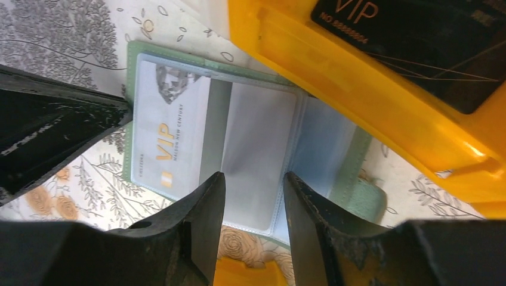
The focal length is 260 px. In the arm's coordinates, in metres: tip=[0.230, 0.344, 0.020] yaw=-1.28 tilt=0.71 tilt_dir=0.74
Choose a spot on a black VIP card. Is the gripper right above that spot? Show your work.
Black VIP card: pixel (436, 39)
Where the gripper would land: (259, 172)
Error right in the picture ≈ 0.082 m
Error up in the picture ≈ 0.072 m
Picture right, in the arm's axes = (cos(yaw), sin(yaw)) = (cos(-1.28), sin(-1.28)) = (0.287, -0.958)
Picture up, in the arm's axes = (-sin(yaw), cos(yaw)) = (0.958, 0.287)
Move = error right · picture right + error up · picture up = 0.082 · (0.287, -0.958) + 0.072 · (0.958, 0.287) = (0.093, -0.058) m
New position = tip + move = (0.230, 0.344) + (0.093, -0.058) = (0.323, 0.286) m
Distance to move = √(0.093² + (-0.058)²) = 0.110 m
Lined up (within 0.02 m)? 0.110 ≥ 0.02, so no
